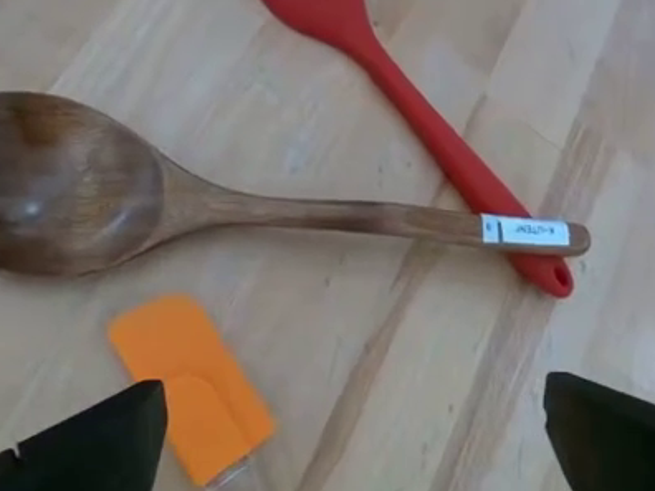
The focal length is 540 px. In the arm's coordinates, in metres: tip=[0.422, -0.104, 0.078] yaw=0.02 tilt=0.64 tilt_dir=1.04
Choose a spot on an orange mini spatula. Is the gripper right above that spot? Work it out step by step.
Orange mini spatula: at (166, 338)
Where the gripper would land: (251, 398)
Gap right in the picture ≈ -0.028 m
Gap up in the picture ≈ 0.019 m
Picture right, in the arm's axes = (cos(yaw), sin(yaw)) = (cos(0.02), sin(0.02)) = (1.000, 0.020)
Picture up, in the arm's axes = (-sin(yaw), cos(yaw)) = (-0.020, 1.000)
Move = gap right × picture right + gap up × picture up = -0.028 × (1.000, 0.020) + 0.019 × (-0.020, 1.000) = (-0.028, 0.018) m
Target = tip + move = (0.422, -0.104) + (-0.028, 0.018) = (0.394, -0.086) m
Distance to move = √((-0.028)² + 0.018²) = 0.033 m
Lined up (within 0.02 m)? 0.033 ≥ 0.02, so no
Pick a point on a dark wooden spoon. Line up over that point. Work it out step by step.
Dark wooden spoon: at (52, 195)
Where the gripper would land: (251, 398)
Gap right in the picture ≈ -0.064 m
Gap up in the picture ≈ 0.056 m
Picture right, in the arm's axes = (cos(yaw), sin(yaw)) = (cos(0.02), sin(0.02)) = (1.000, 0.020)
Picture up, in the arm's axes = (-sin(yaw), cos(yaw)) = (-0.020, 1.000)
Move = gap right × picture right + gap up × picture up = -0.064 × (1.000, 0.020) + 0.056 × (-0.020, 1.000) = (-0.065, 0.055) m
Target = tip + move = (0.422, -0.104) + (-0.065, 0.055) = (0.357, -0.049) m
Distance to move = √((-0.065)² + 0.055²) = 0.085 m
Lined up already (within 0.02 m)? 0.085 ≥ 0.02, so no
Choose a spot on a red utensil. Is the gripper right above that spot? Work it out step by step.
Red utensil: at (346, 32)
Where the gripper would land: (251, 398)
Gap right in the picture ≈ 0.036 m
Gap up in the picture ≈ 0.143 m
Picture right, in the arm's axes = (cos(yaw), sin(yaw)) = (cos(0.02), sin(0.02)) = (1.000, 0.020)
Picture up, in the arm's axes = (-sin(yaw), cos(yaw)) = (-0.020, 1.000)
Move = gap right × picture right + gap up × picture up = 0.036 × (1.000, 0.020) + 0.143 × (-0.020, 1.000) = (0.033, 0.144) m
Target = tip + move = (0.422, -0.104) + (0.033, 0.144) = (0.455, 0.040) m
Distance to move = √(0.033² + 0.144²) = 0.148 m
Lined up (within 0.02 m)? 0.148 ≥ 0.02, so no
